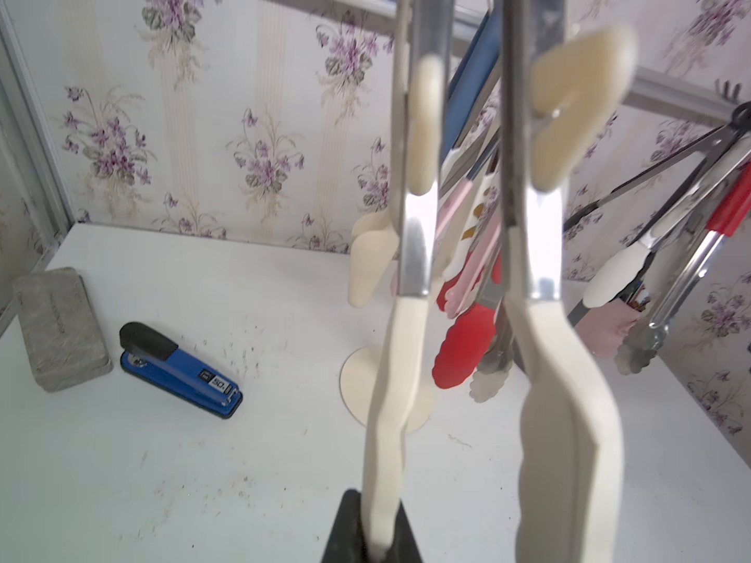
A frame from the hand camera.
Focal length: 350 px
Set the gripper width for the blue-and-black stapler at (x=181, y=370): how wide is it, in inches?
Best guess: 2.0in.
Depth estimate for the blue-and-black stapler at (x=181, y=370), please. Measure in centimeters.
About 39.8cm from the camera.
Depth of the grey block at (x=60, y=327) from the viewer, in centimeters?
The depth is 40.7cm.
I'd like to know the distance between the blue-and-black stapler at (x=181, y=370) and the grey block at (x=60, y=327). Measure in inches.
roughly 6.1in
